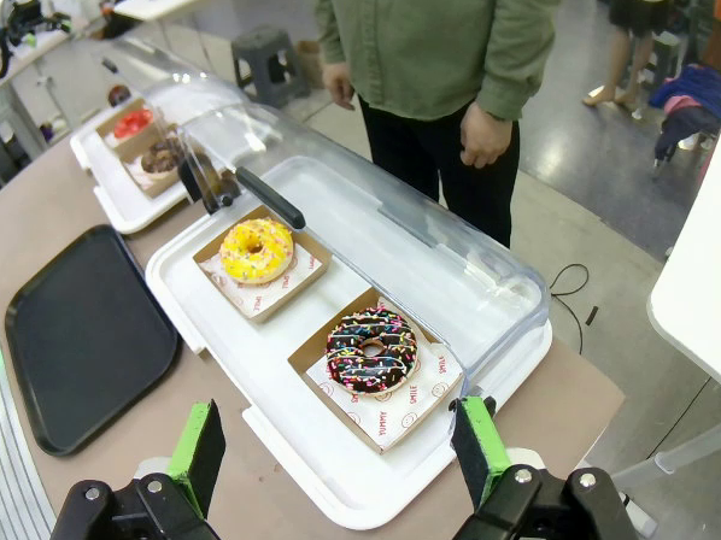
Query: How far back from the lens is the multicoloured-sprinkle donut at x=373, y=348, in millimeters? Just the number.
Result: 418
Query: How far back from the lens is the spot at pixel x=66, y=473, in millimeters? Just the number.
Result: 412
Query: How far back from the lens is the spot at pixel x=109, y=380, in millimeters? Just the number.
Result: 480
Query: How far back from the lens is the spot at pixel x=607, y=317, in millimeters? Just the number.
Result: 1335
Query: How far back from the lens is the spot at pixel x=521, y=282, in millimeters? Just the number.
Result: 322
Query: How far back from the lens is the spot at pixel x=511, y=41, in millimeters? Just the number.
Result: 529
